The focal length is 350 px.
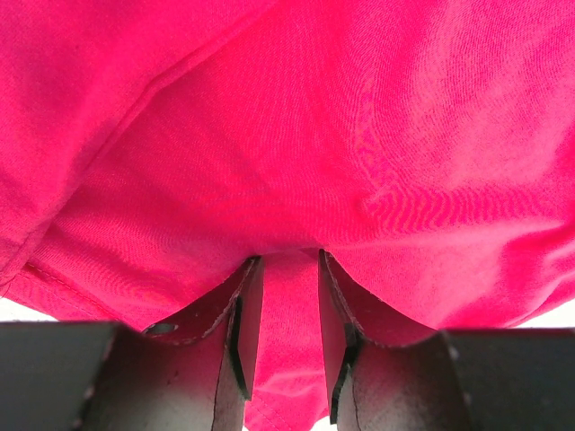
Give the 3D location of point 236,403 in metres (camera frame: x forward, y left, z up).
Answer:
(0.084, 0.013, -0.045)

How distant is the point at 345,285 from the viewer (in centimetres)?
10.5

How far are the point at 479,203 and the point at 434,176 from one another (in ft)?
0.08

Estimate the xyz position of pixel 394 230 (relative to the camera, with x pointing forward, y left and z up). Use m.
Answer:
(0.142, -0.041, -0.005)

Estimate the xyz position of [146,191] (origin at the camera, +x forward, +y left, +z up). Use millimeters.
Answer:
(127, 53, 9)

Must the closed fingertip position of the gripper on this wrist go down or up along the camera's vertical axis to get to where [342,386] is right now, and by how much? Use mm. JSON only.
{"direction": "down", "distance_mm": 21}

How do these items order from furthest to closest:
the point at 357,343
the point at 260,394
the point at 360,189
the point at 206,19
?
the point at 260,394, the point at 360,189, the point at 206,19, the point at 357,343

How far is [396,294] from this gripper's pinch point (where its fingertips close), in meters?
0.06

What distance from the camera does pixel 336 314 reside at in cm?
9.0

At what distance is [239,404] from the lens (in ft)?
0.29

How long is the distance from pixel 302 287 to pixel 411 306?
62 mm

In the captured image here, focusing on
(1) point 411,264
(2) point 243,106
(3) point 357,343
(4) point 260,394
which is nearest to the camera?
(3) point 357,343

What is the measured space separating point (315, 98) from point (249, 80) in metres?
0.02

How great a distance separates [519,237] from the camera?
0.15 meters

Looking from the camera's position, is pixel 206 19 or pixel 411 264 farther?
pixel 411 264

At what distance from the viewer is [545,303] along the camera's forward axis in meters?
0.18

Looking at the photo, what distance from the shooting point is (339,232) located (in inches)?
5.62

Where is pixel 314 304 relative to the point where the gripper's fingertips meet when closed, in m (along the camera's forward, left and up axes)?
(0.024, -0.012, -0.025)

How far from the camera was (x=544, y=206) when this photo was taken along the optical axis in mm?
142

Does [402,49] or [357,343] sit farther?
[402,49]

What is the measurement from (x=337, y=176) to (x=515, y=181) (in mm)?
71

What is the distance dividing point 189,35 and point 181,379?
0.08m

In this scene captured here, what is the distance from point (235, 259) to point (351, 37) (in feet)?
0.31

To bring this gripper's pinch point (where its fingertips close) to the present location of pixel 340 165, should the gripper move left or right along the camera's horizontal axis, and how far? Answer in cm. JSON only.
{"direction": "right", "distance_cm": 1.9}

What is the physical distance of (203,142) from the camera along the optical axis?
4.65 inches

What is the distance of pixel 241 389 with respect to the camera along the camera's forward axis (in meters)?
0.09

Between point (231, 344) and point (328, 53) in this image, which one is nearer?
point (231, 344)
